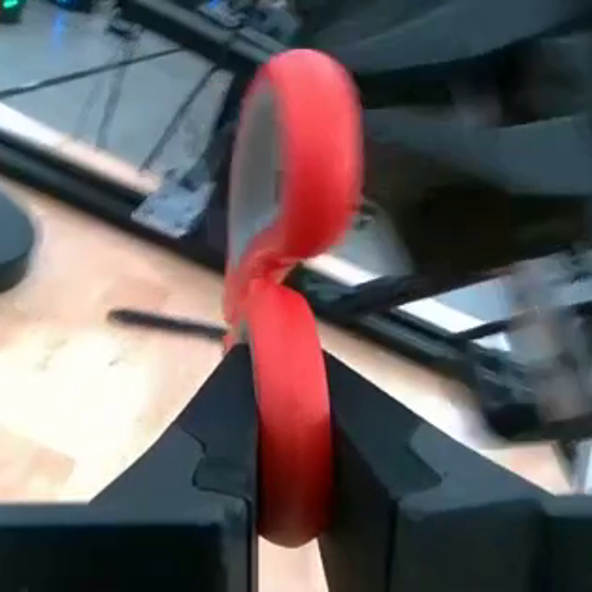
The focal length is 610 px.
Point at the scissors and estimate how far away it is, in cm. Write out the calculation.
Location: (295, 164)
Edges: (266, 538), (306, 51)
Size in pixels = sqrt((306 - 266)^2 + (538 - 51)^2) = 489 px
True size ≈ 6.7 cm
Depth = focal length * true size / size in pixels = 610 * 6.7 / 489 = 8.4 cm
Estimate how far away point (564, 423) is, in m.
0.158
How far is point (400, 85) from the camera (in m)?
0.140
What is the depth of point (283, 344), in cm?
8.4
